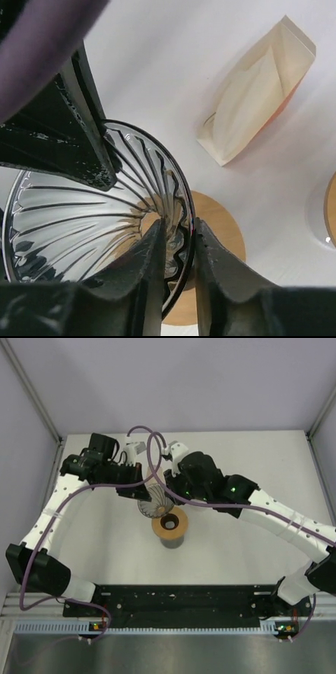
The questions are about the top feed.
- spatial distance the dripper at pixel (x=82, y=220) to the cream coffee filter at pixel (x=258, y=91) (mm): 231
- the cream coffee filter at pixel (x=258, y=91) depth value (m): 0.320
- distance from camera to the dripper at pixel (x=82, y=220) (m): 0.185
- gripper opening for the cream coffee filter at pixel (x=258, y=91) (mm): 69
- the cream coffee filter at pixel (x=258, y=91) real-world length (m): 0.187
